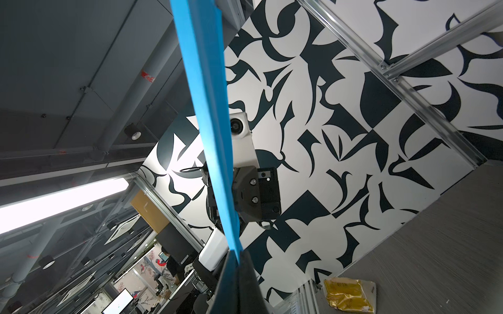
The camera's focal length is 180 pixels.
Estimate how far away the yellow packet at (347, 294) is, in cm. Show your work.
Physical size ~ 15.6 cm
Edges: (324, 292), (375, 297)
Apparent size = sqrt((375 - 324)**2 + (297 - 292)**2) = 51 px
Distance from the camera = focal length * physical size / apparent size = 180 * 15.6 / 51 = 55.1 cm
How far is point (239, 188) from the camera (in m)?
0.205
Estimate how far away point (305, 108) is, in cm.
69.1
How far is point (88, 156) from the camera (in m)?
2.181
